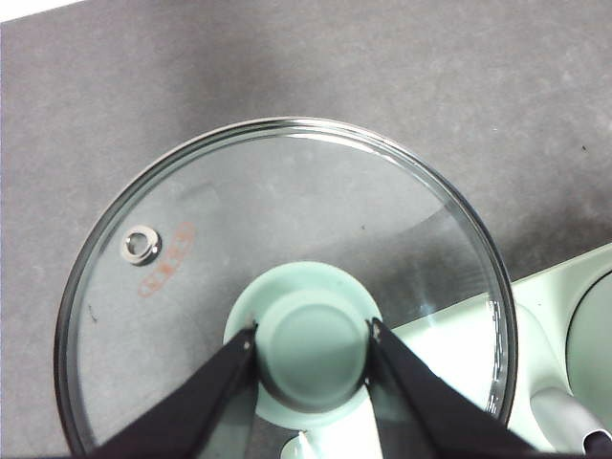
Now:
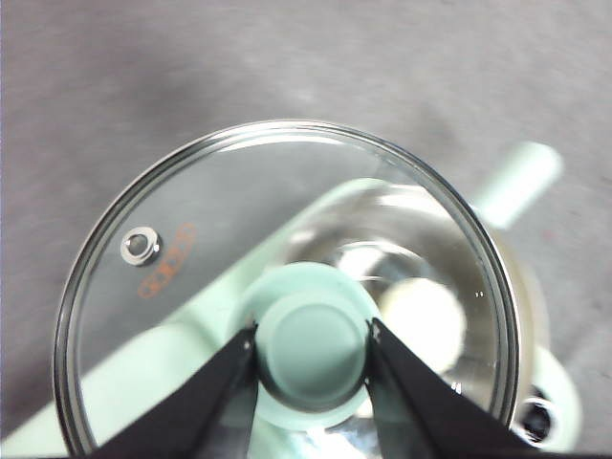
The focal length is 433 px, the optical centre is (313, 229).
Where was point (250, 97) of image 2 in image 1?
[562, 111]
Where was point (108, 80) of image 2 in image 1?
[438, 60]
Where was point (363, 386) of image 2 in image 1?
moved
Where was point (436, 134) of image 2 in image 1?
out of view
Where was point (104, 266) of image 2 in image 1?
moved
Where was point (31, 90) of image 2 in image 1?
[370, 50]
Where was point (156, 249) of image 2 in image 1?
moved
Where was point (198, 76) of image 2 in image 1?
[519, 79]
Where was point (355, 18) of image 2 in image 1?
out of view
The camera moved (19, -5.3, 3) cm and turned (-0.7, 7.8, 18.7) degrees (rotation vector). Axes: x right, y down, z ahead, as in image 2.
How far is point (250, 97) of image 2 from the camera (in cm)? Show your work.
In image 1: (562, 111)
Lens distortion: small
Corrected for the turn = (562, 111) rotated by (0.7, -7.8, -18.7) degrees = (443, 52)
Shift in x = 443 - 250 = 193 px
Pixels from centre = 443 - 313 = 130 px
Depth = (focal length * move right - pixels from centre * move ahead) / shift = (433 * 19 - 130 * 3) / 193 = (8227 - 390) / 193 = 7837 / 193 = 40.6 cm
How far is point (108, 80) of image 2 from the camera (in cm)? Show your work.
In image 1: (438, 60)
Lens distortion: small
Corrected for the turn = (438, 60) rotated by (0.7, -7.8, -18.7) degrees = (318, 36)
Shift in x = 318 - 108 = 210 px
Pixels from centre = 318 - 313 = 5 px
Depth = (focal length * move right - pixels from centre * move ahead) / shift = (433 * 19 - 5 * 3) / 210 = (8227 - 15) / 210 = 8212 / 210 = 39.1 cm
